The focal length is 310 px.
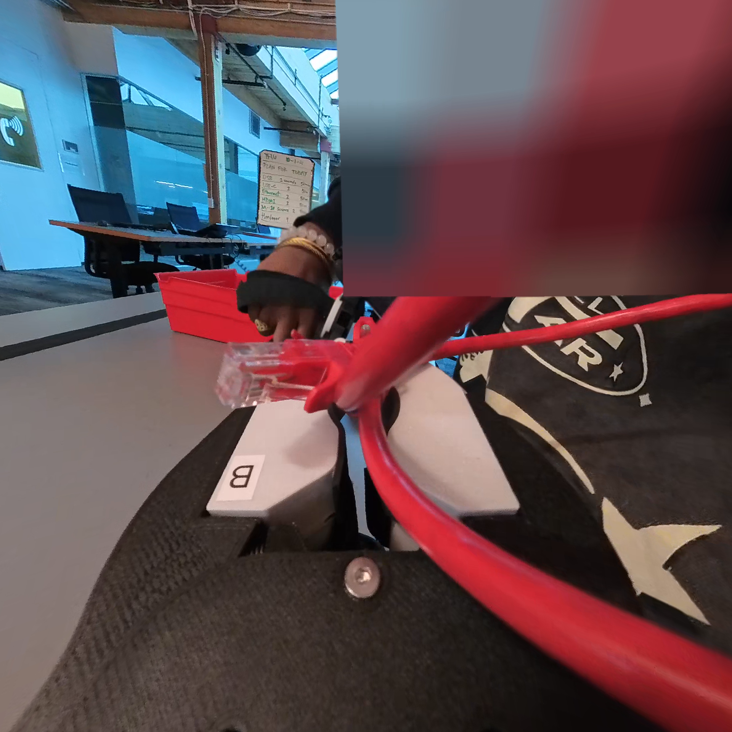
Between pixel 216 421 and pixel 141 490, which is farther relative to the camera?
pixel 216 421

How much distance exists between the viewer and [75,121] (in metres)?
4.050

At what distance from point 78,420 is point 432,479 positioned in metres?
0.382

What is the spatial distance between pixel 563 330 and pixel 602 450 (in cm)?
11.1

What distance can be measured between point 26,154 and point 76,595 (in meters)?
5.797

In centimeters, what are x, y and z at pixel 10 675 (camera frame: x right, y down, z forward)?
(-15.9, 13.8, 13.7)

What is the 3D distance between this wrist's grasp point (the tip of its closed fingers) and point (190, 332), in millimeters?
525

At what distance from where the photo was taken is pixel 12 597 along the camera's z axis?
0.163 m

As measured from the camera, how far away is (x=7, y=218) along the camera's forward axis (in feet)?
11.612

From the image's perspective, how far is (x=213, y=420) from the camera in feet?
1.095

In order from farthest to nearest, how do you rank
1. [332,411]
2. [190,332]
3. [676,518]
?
[190,332]
[676,518]
[332,411]

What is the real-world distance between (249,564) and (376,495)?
49 millimetres

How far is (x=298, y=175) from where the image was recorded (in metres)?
1.456

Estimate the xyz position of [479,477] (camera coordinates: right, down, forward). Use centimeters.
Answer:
(2.6, 2.5, 6.9)

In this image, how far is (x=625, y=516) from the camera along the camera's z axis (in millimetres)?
166

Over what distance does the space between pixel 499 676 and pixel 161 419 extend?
367 mm

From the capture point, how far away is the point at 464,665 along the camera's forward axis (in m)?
0.041

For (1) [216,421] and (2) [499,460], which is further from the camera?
(1) [216,421]

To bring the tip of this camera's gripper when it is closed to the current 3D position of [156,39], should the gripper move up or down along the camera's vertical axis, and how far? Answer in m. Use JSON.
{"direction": "up", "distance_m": 4.531}

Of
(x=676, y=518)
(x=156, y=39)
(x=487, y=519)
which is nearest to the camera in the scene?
(x=487, y=519)

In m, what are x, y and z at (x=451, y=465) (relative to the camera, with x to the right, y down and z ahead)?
(0.020, 0.023, 0.072)

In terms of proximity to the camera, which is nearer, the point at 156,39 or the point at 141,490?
the point at 141,490

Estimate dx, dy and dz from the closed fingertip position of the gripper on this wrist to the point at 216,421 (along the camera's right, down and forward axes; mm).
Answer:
(-161, 70, 189)

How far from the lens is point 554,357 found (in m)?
0.244

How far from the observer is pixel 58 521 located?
20.5cm

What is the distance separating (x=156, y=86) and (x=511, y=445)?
6.608 metres

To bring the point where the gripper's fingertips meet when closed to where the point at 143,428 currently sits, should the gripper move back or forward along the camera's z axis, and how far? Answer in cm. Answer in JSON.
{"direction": "forward", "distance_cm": 16.2}
